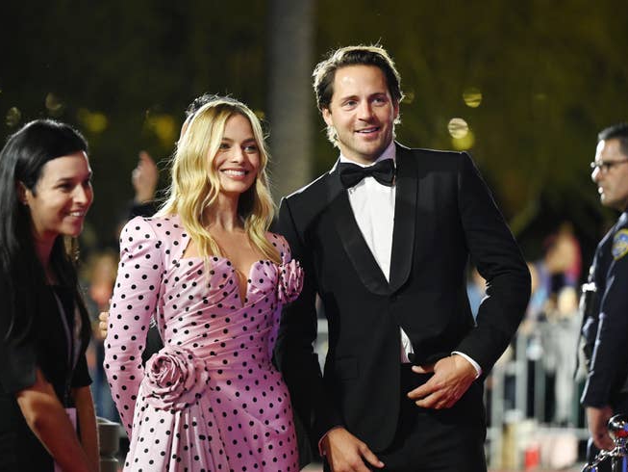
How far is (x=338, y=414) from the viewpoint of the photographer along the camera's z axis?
8203mm

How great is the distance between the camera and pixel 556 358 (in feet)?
71.4

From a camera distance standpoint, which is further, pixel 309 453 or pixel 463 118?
pixel 463 118

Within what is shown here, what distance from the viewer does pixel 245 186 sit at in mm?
8180

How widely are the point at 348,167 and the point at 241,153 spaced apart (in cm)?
53

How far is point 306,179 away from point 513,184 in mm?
27921

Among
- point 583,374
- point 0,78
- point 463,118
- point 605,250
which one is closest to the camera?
point 605,250

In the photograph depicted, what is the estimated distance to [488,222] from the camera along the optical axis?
8218 millimetres

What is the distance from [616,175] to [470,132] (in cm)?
3189

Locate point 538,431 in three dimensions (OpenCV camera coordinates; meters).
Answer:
(2.02, 1.76, 21.61)

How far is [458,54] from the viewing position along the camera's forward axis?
40341 millimetres

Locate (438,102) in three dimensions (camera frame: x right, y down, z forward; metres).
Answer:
(2.17, -2.33, 41.81)

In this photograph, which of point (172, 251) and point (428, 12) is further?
point (428, 12)

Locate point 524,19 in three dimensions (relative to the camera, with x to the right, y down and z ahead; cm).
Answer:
(345, -354, 3922)

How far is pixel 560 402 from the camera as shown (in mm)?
21592

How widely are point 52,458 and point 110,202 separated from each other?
38324 mm

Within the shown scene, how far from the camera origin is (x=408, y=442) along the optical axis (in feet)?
26.5

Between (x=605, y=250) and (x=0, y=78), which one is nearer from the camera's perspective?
(x=605, y=250)

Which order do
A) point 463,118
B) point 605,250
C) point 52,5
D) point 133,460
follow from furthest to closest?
1. point 463,118
2. point 52,5
3. point 605,250
4. point 133,460

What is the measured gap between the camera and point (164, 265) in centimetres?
787

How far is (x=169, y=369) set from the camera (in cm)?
754

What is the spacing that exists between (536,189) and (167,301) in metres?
37.3

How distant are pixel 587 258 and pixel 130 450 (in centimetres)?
3749
